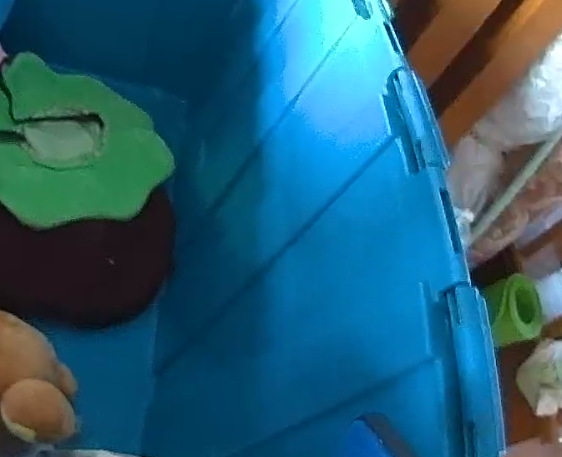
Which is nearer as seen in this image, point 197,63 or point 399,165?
point 399,165

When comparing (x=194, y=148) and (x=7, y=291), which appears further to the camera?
(x=194, y=148)

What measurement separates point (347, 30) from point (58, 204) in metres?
0.274

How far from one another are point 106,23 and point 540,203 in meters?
0.942

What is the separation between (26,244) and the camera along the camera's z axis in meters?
0.377

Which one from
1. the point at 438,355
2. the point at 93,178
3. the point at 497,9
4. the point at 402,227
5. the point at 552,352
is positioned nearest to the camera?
the point at 438,355

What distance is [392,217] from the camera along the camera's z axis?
0.214 m

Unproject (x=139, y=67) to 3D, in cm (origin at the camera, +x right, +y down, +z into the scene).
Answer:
(-15.4, -18.7, 55.4)

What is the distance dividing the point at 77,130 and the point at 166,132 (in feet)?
0.373

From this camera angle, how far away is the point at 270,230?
12.09 inches

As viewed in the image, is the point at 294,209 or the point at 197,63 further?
the point at 197,63

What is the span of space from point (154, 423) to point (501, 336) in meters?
0.967

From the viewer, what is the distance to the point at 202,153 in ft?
1.547

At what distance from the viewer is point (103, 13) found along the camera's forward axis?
19.46 inches

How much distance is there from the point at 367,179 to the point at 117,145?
312 mm

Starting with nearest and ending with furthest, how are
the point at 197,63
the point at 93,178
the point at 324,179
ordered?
the point at 324,179, the point at 93,178, the point at 197,63

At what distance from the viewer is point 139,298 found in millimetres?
409

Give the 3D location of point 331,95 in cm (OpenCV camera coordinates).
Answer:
(3.1, -7.5, 28.8)

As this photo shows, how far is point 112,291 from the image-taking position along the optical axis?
398mm

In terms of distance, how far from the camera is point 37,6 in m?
0.470

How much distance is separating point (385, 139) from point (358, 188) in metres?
0.027

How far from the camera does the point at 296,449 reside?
0.212 meters

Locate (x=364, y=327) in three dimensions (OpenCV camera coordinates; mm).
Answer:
(35, 39, 206)
